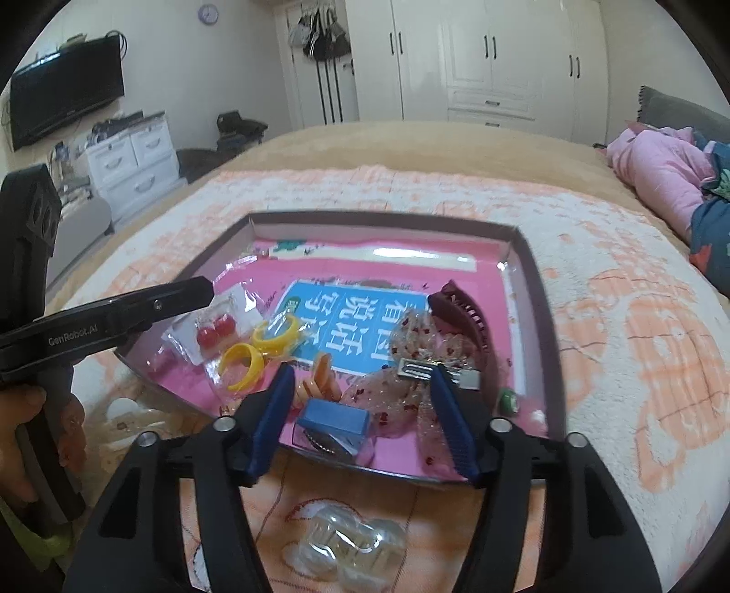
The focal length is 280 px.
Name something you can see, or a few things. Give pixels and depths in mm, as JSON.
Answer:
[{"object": "sheer spotted bow clip", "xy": [411, 361], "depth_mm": 148}, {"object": "small blue box", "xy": [332, 423], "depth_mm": 111}]

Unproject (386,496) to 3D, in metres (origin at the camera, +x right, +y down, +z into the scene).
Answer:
(0.013, 0.101, 0.119)

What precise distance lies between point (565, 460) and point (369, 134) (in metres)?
1.10

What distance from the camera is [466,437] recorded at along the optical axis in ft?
0.23

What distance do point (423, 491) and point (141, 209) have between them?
1580 millimetres

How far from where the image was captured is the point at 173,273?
29.1 cm

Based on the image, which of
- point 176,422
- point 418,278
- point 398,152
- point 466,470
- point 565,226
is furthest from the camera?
point 398,152

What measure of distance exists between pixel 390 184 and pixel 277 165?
0.38m

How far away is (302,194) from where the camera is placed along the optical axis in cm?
42.3

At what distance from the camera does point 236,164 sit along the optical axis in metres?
0.77

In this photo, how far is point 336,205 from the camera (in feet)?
1.24

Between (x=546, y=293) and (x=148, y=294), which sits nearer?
(x=148, y=294)

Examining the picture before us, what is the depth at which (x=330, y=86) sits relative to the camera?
240.1 cm

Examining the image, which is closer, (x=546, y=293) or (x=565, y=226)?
(x=546, y=293)

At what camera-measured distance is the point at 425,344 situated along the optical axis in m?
0.16

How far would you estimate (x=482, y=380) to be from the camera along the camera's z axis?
129 millimetres

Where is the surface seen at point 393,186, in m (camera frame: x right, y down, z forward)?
(0.048, -0.173, 0.401)

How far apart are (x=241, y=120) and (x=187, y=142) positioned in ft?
1.67
